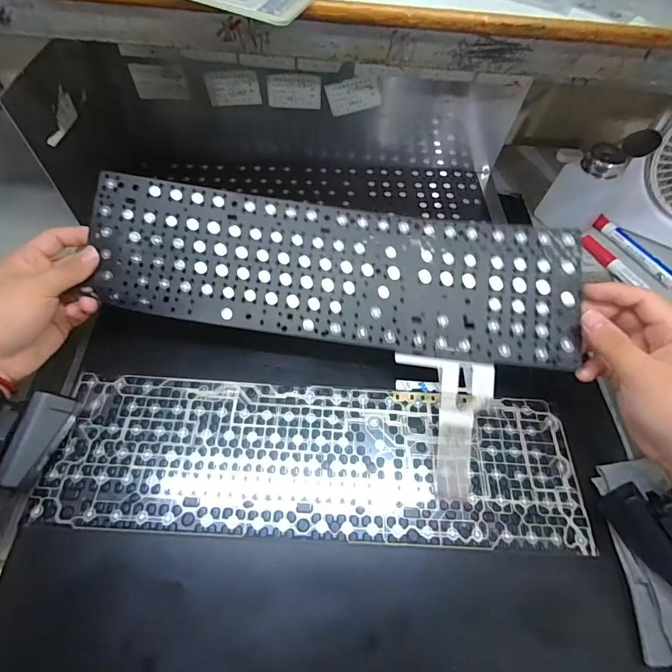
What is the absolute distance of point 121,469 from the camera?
0.34 metres

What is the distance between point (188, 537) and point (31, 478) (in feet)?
0.42

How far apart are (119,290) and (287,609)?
0.917ft

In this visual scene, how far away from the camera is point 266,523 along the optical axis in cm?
32.2

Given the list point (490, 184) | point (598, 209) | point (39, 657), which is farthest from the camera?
point (490, 184)

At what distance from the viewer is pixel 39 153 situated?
0.34m

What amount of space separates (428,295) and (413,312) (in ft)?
0.07

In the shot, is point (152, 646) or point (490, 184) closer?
point (152, 646)

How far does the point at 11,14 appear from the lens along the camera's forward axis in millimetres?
249

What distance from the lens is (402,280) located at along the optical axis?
36.5cm

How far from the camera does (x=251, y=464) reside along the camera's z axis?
13.46 inches

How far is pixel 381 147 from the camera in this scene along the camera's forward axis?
555 mm

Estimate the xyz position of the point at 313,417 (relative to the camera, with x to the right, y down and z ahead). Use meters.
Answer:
(-0.019, 0.068, 0.363)

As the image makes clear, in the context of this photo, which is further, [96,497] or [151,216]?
[151,216]

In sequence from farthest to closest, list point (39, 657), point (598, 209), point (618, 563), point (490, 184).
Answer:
point (490, 184) → point (598, 209) → point (618, 563) → point (39, 657)

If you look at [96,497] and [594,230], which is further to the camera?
[594,230]

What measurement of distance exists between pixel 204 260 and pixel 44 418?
17.1 cm

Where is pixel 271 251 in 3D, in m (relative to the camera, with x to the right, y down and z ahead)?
(-0.058, -0.078, 0.367)

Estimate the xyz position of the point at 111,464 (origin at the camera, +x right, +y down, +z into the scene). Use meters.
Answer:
(-0.176, 0.099, 0.336)

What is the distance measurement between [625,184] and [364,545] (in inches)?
18.90

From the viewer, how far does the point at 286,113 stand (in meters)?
0.54

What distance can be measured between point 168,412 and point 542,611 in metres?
0.32

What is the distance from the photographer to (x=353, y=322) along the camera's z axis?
1.183ft
